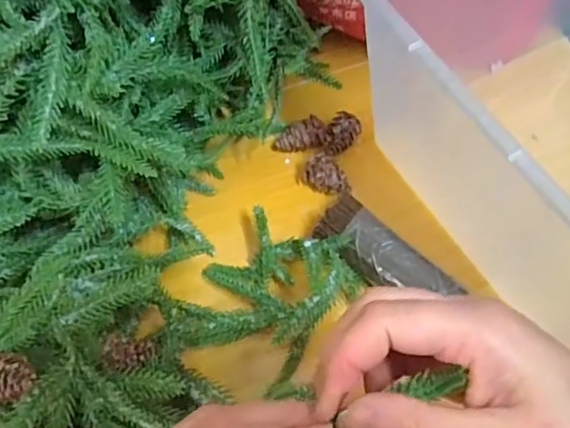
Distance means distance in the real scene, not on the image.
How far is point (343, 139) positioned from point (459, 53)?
0.494 ft

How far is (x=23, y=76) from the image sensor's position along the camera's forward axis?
310 millimetres

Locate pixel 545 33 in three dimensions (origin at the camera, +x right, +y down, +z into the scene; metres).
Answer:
(0.210, -0.145, 0.483)

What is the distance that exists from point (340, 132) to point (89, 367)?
0.23m

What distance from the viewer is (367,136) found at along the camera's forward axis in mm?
435

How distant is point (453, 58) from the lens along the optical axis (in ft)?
1.65

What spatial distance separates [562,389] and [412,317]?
0.05 m

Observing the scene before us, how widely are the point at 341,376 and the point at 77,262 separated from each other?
0.587 ft

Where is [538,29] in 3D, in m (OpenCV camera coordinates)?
(0.205, -0.148, 0.483)

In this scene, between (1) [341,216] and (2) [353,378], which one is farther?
(1) [341,216]

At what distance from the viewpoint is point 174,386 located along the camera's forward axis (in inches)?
11.19

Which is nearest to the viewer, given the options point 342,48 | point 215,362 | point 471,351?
point 471,351

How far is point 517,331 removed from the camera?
0.20 meters

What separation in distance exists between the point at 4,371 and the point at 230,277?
15.0cm

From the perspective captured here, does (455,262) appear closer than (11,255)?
No

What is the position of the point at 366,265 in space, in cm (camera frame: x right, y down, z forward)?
(5.1, 3.2, 36.9)

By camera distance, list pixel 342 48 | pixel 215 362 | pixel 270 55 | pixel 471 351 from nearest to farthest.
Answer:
pixel 471 351 → pixel 215 362 → pixel 270 55 → pixel 342 48

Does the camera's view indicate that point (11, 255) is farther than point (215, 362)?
No

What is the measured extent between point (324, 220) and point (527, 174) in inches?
5.86

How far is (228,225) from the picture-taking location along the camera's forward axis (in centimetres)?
40.9

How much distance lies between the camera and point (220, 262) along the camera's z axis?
0.39 metres

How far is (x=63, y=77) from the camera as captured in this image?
1.006 ft

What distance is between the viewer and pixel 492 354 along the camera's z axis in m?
0.20
